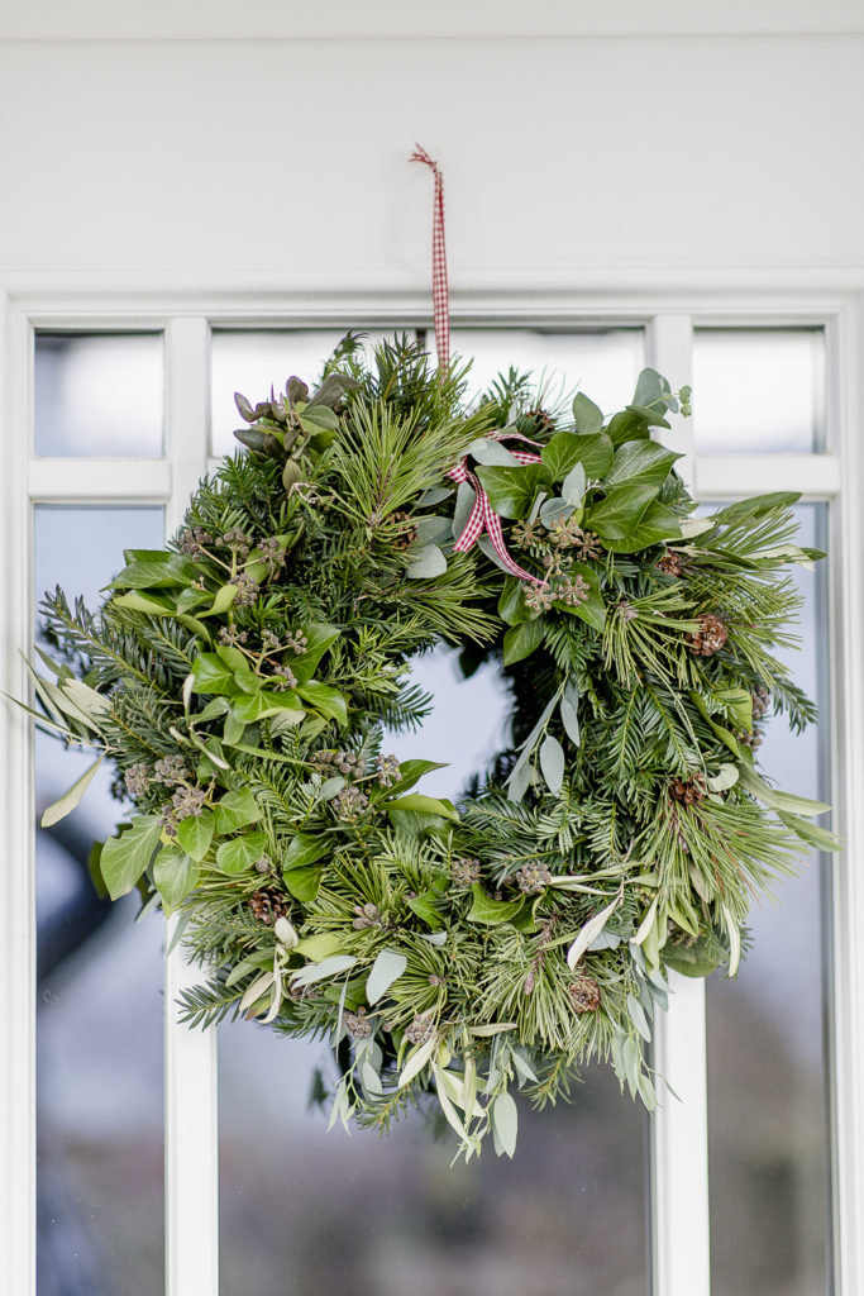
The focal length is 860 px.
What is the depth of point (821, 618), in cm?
62.4
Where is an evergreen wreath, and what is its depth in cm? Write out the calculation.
Position in the image: (349, 820)
Edges: (349, 334), (511, 1151)
Size in the image = √((511 - 349)² + (1151 - 334)²) = 833 px
Physical size ≈ 48.4 cm
Depth = focal length · physical size / size in the image = 860 · 48.4 / 833 = 50.0 cm
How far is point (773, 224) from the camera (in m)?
0.583
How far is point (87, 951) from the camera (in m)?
0.607
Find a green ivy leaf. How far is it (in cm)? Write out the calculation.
Position in the image: (129, 854)
Edges: (108, 894), (153, 814)
Size in the image = √((153 - 108)² + (894 - 814)²) = 92 px
Physical size ≈ 5.2 cm
Depth = focal length · physical size / size in the image = 860 · 5.2 / 92 = 48.6 cm
